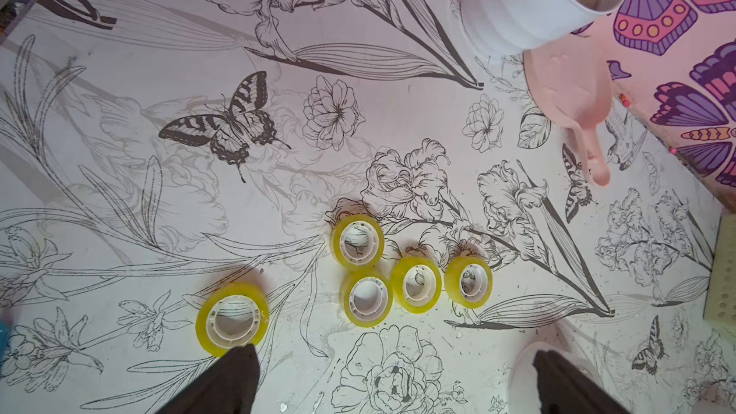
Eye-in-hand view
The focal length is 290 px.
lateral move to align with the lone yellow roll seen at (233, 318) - Left: 0.126m.
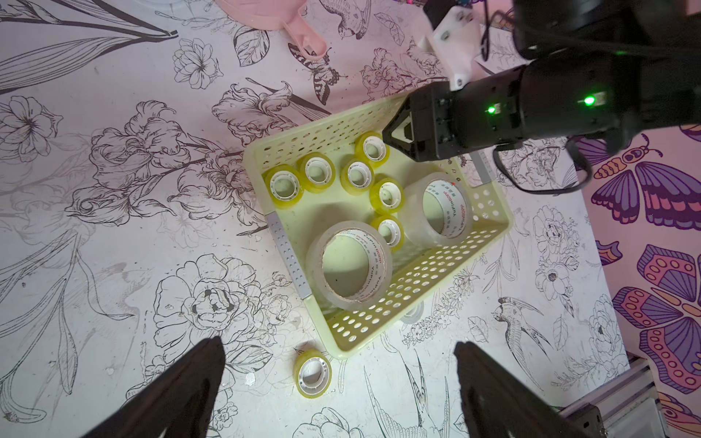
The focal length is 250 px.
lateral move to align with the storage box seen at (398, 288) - Right: 0.072m.
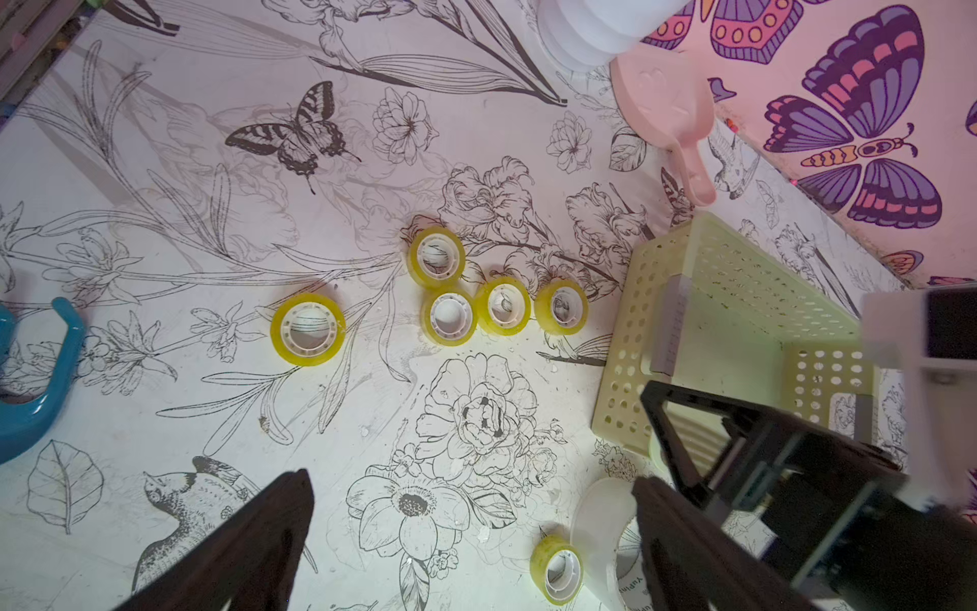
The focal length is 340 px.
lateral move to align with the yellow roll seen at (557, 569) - Right: 0.075m.
